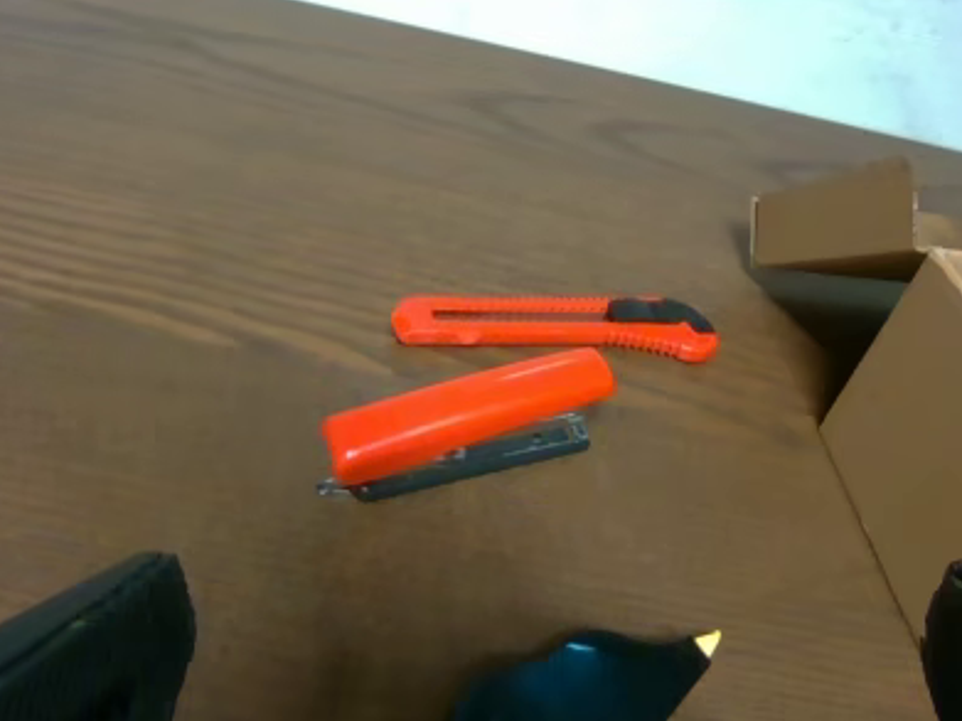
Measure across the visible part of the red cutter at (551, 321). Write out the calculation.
Real size ≈ 14.4 cm
Edge pixels: (395, 312), (714, 332)
Size in the image = √((714 − 395)² + (332 − 312)²) = 320 px
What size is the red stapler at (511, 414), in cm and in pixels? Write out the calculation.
Real size ≈ 9.9 cm
Edge pixels: (334, 458), (611, 391)
Size in the image = √((611 − 334)² + (458 − 391)²) = 285 px
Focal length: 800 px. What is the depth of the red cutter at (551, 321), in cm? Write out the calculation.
Distance from the camera = focal length × real size ÷ size in the image = 800 × 14.4 ÷ 320 = 36.0 cm
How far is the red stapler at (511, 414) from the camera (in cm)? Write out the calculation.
Distance from the camera = focal length × real size ÷ size in the image = 800 × 9.9 ÷ 285 = 27.8 cm
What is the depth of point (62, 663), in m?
0.07
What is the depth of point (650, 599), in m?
0.27
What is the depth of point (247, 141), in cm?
42.2
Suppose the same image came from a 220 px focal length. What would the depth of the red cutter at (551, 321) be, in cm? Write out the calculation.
Distance from the camera = focal length × real size ÷ size in the image = 220 × 14.4 ÷ 320 = 9.9 cm
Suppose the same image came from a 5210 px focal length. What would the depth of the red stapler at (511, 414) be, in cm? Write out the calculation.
Distance from the camera = focal length × real size ÷ size in the image = 5210 × 9.9 ÷ 285 = 181.0 cm
